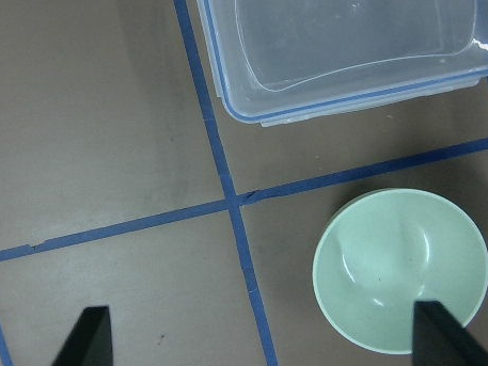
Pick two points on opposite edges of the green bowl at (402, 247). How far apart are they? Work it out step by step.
Actual size ≈ 13.5 cm
Opposite edges: (321, 306), (478, 228)
Size in the image = sqrt((478 - 321)^2 + (306 - 228)^2) = 175 px
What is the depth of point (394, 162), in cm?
43.0
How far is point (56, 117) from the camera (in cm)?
44.0
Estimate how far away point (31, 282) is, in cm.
46.2
